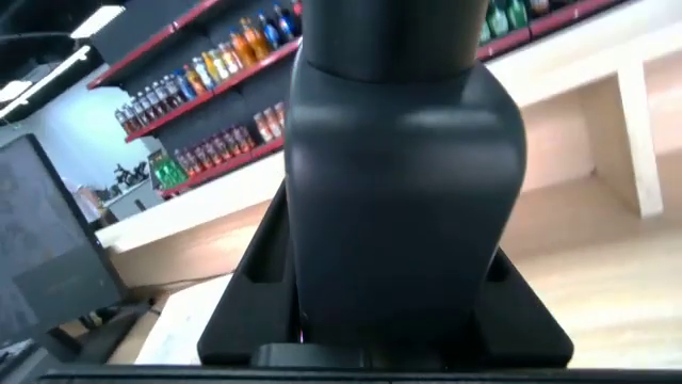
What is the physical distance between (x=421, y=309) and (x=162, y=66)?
7.592 feet

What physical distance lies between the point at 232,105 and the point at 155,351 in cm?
185.5

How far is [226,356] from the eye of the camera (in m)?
0.07

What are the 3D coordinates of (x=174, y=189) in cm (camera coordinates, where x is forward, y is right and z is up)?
(213.7, -101.7, 0.9)

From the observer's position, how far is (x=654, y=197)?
353 mm

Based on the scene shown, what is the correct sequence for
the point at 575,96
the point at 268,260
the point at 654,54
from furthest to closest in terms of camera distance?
the point at 575,96
the point at 654,54
the point at 268,260

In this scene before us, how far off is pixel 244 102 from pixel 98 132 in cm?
253.9

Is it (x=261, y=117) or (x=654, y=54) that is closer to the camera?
(x=654, y=54)

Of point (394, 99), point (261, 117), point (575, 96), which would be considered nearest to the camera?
point (394, 99)

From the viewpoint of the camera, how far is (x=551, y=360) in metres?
0.07

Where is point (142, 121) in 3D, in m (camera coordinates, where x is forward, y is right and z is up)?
(2.019, -1.147, 0.403)

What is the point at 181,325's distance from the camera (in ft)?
1.40

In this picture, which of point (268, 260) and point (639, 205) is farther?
point (639, 205)

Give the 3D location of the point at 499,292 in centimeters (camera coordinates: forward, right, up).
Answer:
(8.1, 3.6, -2.3)

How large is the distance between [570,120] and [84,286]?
74.3 cm

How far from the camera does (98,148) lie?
371.9cm

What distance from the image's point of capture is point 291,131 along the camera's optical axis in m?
0.05

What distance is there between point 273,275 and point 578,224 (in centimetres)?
42.2

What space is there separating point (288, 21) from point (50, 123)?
3.40 meters

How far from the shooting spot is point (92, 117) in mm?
3608

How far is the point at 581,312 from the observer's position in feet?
1.01

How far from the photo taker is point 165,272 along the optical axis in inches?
28.59

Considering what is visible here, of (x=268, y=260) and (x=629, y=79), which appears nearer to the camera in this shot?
(x=268, y=260)
